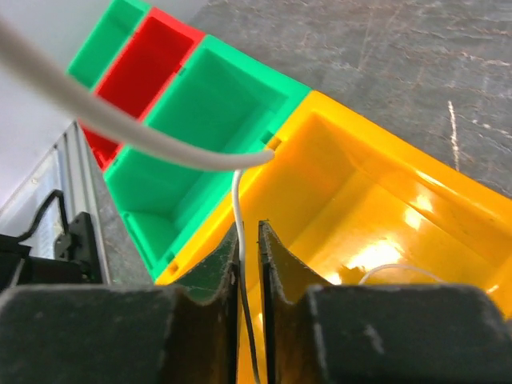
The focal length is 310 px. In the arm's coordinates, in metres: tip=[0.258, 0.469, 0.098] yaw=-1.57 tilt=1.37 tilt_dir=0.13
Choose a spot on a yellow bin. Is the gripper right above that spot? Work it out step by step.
Yellow bin: pixel (354, 199)
Where the gripper would land: (313, 262)
Gap right in the image ≈ 0.034 m
Gap up in the image ≈ 0.037 m
Image right, in the arm's axes = (cos(yaw), sin(yaw)) = (cos(-1.57), sin(-1.57)) = (0.001, -1.000)
Image up, in the arm's axes = (-sin(yaw), cos(yaw)) = (1.000, 0.001)
Move = gap right * image right + gap up * image up = 0.034 * (0.001, -1.000) + 0.037 * (1.000, 0.001) = (0.037, -0.034) m
Goal = tip + move = (0.258, 0.469) + (0.037, -0.034) = (0.295, 0.435) m
Length of the move = sqrt(0.037^2 + (-0.034)^2) = 0.050 m
Lined up (within 0.02 m)? 0.050 >= 0.02, so no
